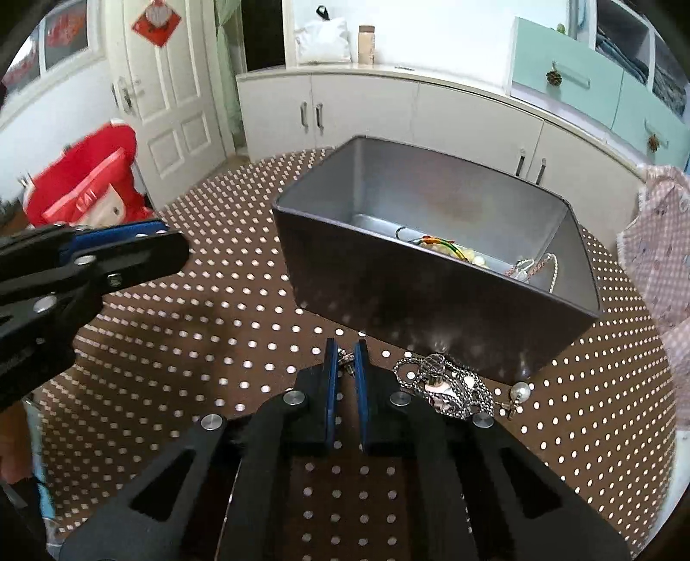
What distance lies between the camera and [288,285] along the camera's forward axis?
0.531 feet

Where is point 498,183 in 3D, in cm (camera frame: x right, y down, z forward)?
(9.2, -5.9, 13.2)

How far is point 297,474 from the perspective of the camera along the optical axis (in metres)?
0.09

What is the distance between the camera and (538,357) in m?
0.09

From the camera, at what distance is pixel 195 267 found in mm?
173

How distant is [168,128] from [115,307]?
1.79 m

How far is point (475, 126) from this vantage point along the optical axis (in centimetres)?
60.2

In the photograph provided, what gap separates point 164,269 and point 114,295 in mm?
129

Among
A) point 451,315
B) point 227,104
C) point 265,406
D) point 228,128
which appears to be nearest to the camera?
point 265,406

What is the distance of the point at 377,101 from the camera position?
0.69 meters

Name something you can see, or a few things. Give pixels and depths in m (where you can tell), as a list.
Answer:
- grey metal box (436,298): 0.097 m
- pearl earring (520,392): 0.105 m
- tangled silver chain (449,384)

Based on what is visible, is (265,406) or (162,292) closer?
(265,406)

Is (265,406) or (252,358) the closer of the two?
(265,406)

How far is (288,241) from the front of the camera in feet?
0.37

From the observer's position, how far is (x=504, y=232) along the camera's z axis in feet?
0.50

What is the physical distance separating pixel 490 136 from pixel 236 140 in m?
2.07

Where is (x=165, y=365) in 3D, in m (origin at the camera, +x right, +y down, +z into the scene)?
(-0.102, 0.047, 0.124)

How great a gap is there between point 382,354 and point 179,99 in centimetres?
201.8
